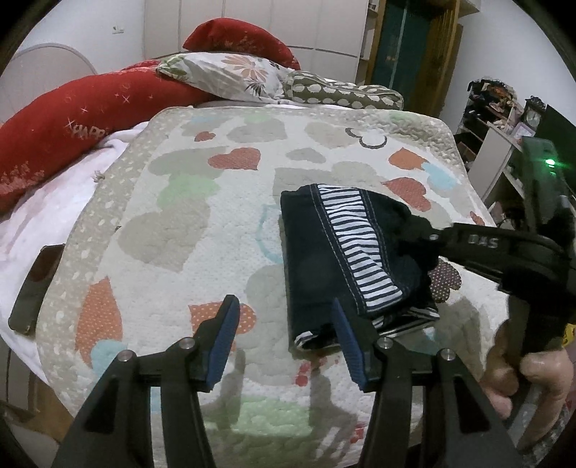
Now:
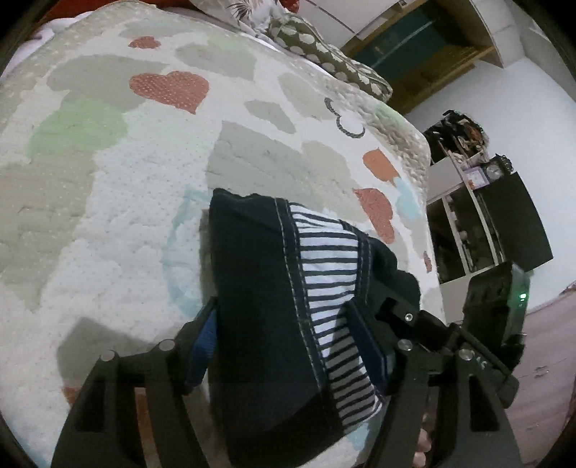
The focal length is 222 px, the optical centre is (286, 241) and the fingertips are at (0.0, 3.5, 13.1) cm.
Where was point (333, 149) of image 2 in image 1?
[359, 162]
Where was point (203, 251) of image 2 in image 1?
[279, 231]
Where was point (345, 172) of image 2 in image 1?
[371, 172]
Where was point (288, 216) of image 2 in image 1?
[316, 189]
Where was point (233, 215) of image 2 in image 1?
[288, 197]
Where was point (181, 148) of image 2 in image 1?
[254, 187]
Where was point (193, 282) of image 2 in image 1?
[275, 246]
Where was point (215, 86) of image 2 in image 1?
[263, 150]
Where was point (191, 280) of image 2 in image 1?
[274, 245]
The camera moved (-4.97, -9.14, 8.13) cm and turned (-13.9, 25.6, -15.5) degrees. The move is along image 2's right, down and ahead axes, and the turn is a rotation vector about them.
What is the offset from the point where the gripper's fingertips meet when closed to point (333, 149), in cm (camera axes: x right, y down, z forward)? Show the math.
Match in image 1: (359, 162)
Lens distortion: too large to triangulate
Depth ≈ 28.7 cm
Right of the camera ≈ 6.7 cm
Down from the camera ≈ -12.9 cm
From the fingertips = (right, down, depth) − fingertips = (6.7, -12.9, 28.7) − (0.0, 3.5, 13.1) = (6.7, -16.4, 15.6) cm
Between the fingers? no
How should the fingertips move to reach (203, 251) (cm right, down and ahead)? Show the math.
Match in image 1: (279, 231)
Lens distortion: small
Corrected for the turn = (279, 231) rotated by (13.9, -25.6, 15.5) degrees = (181, 153)
Shift in y = 153 − 251 = -98 px
Pixels from centre = 153 − 241 = -88 px
Depth = (focal length × move down − pixels from centre × move ahead) ÷ shift = (222 × (-9.14) − (-88) × 8.13) ÷ (-98) = (-2029.08 − (-715.44)) ÷ (-98) = -1313.64 ÷ (-98) = 13.4 cm
Right of the camera ≈ -5.3 cm
Down from the camera ≈ 0.6 cm
From the fingertips = (right, down, depth) − fingertips = (-5.3, 0.6, 13.4) − (0.0, 3.5, 13.1) = (-5.3, -2.9, 0.3) cm
Between the fingers? no
